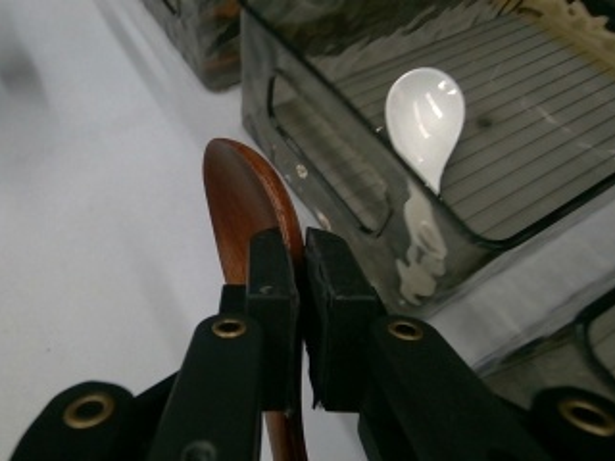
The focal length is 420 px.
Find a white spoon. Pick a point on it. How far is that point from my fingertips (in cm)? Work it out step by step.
Where the fingertips would meet: pixel (284, 255), depth ≈ 11.2 cm
White spoon: pixel (425, 98), depth ≈ 23.5 cm
Ahead = object depth − fingertip depth = 23.5 − 11.2 = 12.3 cm
Right of the fingertips ≈ 9.0 cm
Down from the fingertips ≈ -8.1 cm
Distance = √(ahead² + right² + down²) = √(12.3² + 9.0² + (-8.1)²) = 17.3 cm
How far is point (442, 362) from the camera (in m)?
0.061
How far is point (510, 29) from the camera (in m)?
0.302
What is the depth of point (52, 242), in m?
0.205
